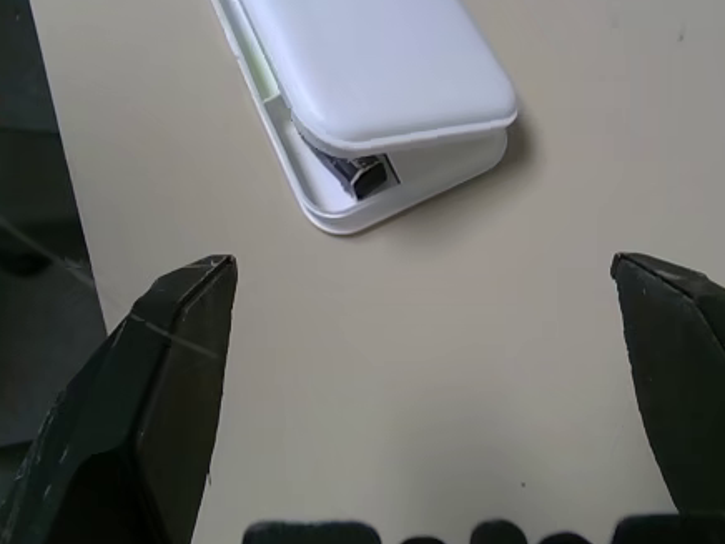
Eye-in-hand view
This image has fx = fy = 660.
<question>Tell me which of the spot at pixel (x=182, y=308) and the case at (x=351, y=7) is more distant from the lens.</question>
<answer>Looks like the case at (x=351, y=7).</answer>
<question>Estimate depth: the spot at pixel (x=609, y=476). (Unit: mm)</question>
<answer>It's roughly 217 mm from the lens.</answer>
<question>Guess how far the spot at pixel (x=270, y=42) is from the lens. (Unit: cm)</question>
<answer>Close to 22.0 cm.</answer>
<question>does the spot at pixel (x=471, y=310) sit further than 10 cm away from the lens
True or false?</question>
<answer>true</answer>
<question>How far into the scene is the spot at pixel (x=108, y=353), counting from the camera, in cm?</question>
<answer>9.0 cm from the camera.</answer>
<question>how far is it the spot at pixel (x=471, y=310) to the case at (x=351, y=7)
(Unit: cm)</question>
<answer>12.0 cm</answer>
